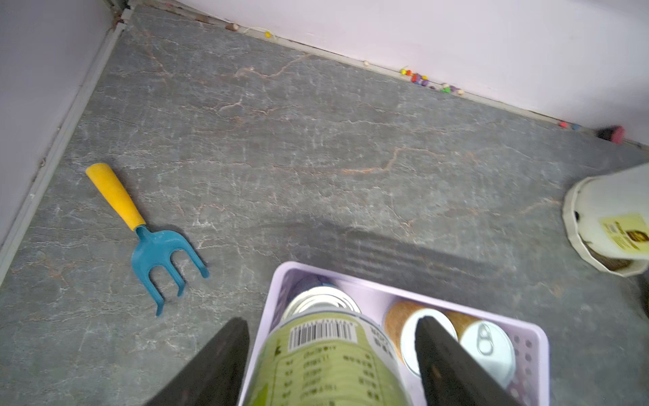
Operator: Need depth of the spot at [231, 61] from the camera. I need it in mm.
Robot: about 392 mm
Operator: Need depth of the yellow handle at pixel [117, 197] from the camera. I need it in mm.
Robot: about 308 mm
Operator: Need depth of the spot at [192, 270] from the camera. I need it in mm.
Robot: about 317 mm
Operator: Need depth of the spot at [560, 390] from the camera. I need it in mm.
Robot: about 348 mm
